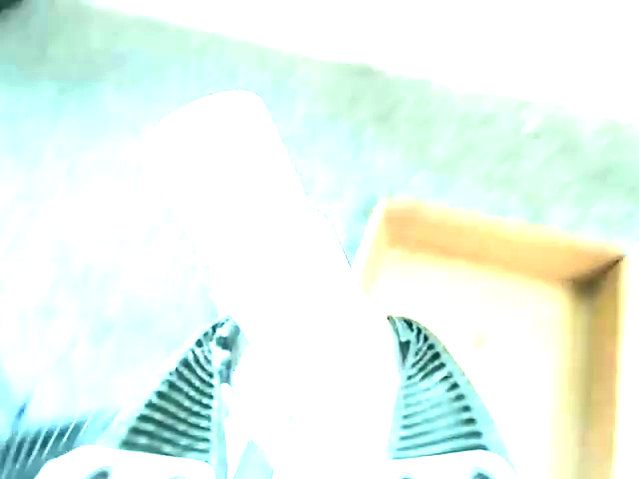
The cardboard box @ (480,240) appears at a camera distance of 11.7 inches.
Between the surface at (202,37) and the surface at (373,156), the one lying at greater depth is the surface at (202,37).
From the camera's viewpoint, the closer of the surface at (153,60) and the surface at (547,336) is the surface at (547,336).
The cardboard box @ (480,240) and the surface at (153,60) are 15.5 inches apart.
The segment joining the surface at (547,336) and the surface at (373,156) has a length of 7.4 inches.
